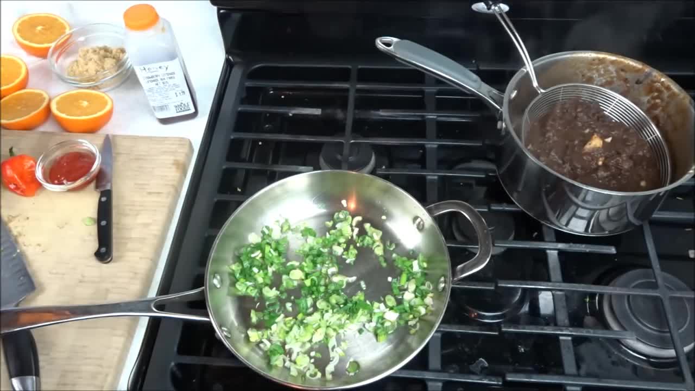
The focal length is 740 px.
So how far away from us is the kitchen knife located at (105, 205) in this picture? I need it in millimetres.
915 millimetres
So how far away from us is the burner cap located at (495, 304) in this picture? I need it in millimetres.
853 millimetres
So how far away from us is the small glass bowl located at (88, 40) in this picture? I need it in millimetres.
1097 millimetres
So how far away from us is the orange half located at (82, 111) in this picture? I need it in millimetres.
986 millimetres
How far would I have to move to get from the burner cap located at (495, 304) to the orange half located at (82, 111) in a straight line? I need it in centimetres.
59.3 centimetres
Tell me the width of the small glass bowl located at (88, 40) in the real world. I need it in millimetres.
118 millimetres
